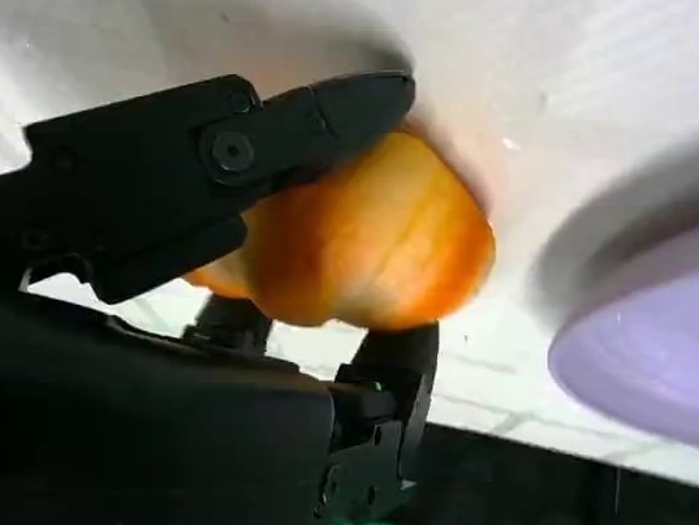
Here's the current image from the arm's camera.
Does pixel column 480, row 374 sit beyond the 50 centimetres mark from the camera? No
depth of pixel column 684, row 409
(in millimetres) 218 millimetres
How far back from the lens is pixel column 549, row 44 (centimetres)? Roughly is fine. 11 centimetres
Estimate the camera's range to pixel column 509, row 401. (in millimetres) 339 millimetres
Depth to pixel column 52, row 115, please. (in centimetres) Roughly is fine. 16 centimetres
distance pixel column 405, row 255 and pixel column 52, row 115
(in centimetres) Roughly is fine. 13 centimetres
